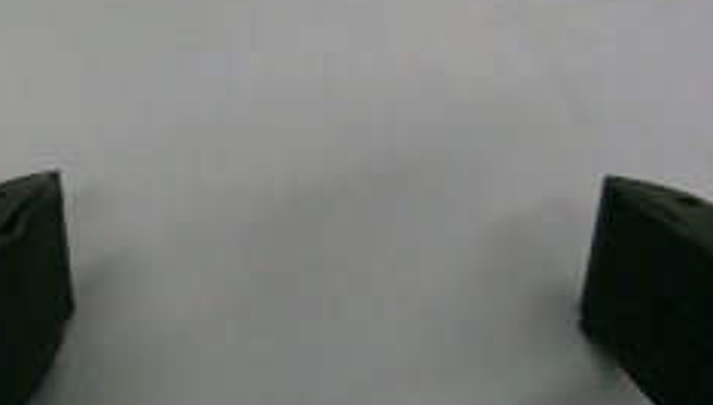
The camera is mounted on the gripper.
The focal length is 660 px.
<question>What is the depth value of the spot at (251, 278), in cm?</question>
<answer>Estimated at 13.5 centimetres.</answer>
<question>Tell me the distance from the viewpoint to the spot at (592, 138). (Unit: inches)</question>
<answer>Somewhere near 7.1 inches.</answer>
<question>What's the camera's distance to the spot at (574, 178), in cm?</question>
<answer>The spot at (574, 178) sits about 17.3 centimetres away.</answer>
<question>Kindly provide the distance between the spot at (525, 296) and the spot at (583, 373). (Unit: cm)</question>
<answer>2.5 centimetres</answer>
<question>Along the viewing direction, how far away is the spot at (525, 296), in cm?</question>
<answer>15.1 centimetres or so.</answer>
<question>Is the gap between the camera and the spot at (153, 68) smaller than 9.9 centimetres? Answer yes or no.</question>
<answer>no</answer>
